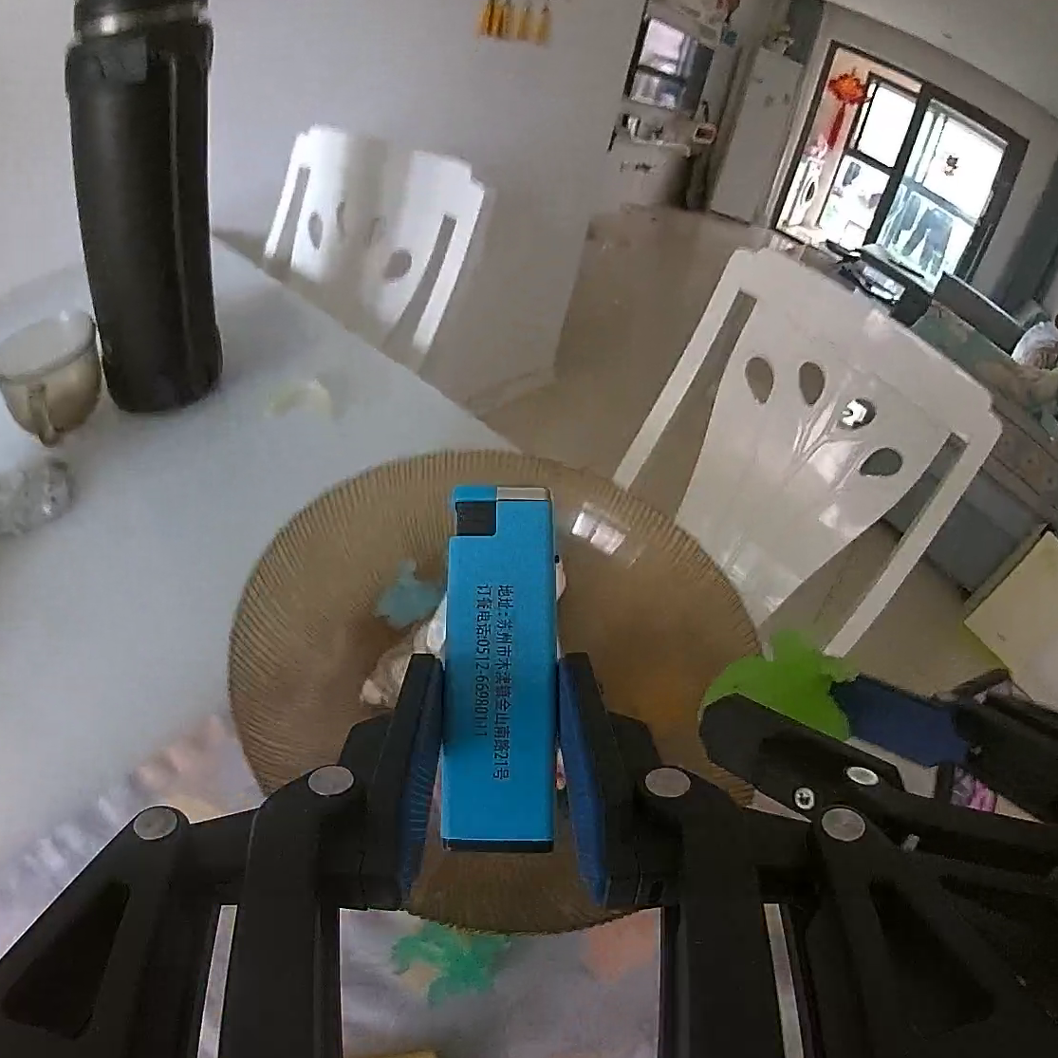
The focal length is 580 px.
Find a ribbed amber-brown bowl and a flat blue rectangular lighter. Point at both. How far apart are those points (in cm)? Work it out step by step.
Ribbed amber-brown bowl: pixel (304, 570), depth ≈ 28.9 cm
Flat blue rectangular lighter: pixel (500, 666), depth ≈ 10.5 cm
Gap across the image ≈ 10.0 cm
Depth gap = 28.9 − 10.5 = 18.4 cm
Distance = √(gap across the image² + depth gap²) = √(10.0² + 18.4²) = 20.9 cm
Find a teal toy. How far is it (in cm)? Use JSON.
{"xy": [451, 955], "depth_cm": 20.7}
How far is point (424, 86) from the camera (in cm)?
86.6
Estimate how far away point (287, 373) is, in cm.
50.4
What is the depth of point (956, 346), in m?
1.735
